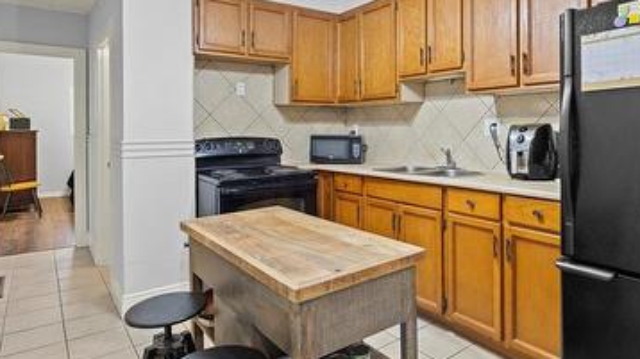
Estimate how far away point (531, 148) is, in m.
2.291
